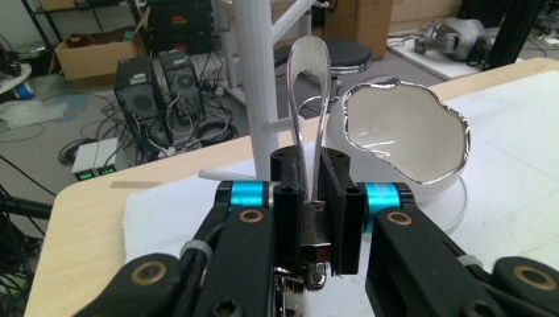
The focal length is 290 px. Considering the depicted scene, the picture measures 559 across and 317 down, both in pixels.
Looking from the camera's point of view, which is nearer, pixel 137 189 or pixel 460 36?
pixel 137 189

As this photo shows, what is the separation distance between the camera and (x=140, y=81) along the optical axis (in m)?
1.323

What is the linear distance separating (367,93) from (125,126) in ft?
5.675

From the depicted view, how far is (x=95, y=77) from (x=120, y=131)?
28.49 inches

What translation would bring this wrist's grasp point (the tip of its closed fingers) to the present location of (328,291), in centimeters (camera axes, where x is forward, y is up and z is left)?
(13.0, -10.5, -3.2)

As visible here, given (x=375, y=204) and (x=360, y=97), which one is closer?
(x=375, y=204)

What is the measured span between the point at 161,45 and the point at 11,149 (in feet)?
4.522

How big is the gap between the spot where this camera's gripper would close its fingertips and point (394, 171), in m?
0.150

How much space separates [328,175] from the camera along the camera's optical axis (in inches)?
3.60

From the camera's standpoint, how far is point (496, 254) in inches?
10.34

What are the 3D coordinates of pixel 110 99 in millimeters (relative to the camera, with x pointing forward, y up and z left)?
(2016, 417, 1202)

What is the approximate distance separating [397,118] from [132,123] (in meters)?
1.376

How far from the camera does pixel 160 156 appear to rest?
146.0cm

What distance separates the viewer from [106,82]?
211.0 centimetres

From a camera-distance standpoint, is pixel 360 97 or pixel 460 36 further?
pixel 460 36

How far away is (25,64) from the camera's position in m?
2.234

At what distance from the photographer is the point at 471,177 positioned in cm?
34.1

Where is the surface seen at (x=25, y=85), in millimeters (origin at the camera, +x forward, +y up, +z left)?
(2083, 538, 1863)

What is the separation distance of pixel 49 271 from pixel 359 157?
321 mm

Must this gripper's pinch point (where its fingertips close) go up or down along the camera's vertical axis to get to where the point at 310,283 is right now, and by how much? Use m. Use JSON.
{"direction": "down", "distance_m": 0.030}

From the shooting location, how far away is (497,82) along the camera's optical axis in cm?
57.4

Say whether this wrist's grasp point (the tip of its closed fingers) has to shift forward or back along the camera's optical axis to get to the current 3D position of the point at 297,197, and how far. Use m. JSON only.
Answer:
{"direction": "back", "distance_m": 0.035}

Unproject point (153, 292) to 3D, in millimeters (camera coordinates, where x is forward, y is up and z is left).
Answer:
(51, -24, 22)

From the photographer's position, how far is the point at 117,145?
51.23 inches

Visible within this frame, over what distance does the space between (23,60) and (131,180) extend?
2.833 m

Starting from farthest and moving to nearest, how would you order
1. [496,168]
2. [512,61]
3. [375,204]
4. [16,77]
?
1. [16,77]
2. [512,61]
3. [496,168]
4. [375,204]

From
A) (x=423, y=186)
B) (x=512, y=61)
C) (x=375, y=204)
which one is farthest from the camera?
(x=512, y=61)
